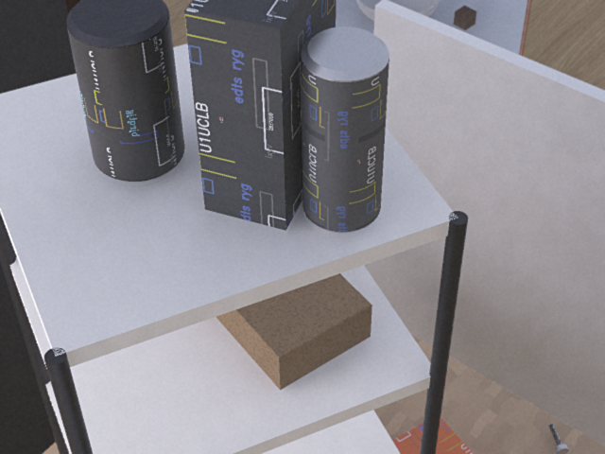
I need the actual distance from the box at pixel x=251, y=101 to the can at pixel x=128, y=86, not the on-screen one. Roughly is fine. about 9 centimetres
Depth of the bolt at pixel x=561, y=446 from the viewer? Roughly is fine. about 121 centimetres
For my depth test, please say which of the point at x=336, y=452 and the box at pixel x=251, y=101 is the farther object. the point at x=336, y=452
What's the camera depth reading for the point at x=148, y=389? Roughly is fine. about 84 centimetres
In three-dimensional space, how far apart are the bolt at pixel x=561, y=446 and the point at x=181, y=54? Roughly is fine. about 65 centimetres
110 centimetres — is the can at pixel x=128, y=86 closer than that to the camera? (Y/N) Y
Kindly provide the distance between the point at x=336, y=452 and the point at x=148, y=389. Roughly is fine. about 24 centimetres
